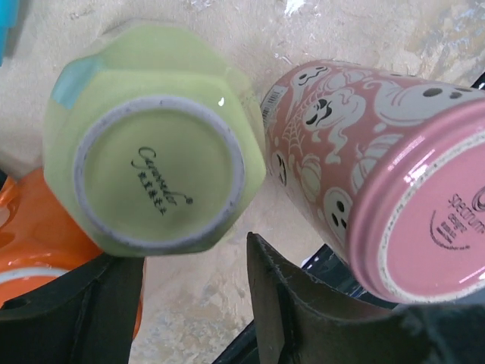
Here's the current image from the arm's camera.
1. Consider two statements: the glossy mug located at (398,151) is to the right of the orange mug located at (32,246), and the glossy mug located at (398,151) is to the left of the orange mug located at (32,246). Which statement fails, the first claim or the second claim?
the second claim
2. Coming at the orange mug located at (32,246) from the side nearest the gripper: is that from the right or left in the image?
right
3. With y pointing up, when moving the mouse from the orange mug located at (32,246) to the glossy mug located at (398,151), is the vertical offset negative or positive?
positive
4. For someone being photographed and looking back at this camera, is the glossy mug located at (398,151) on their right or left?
left
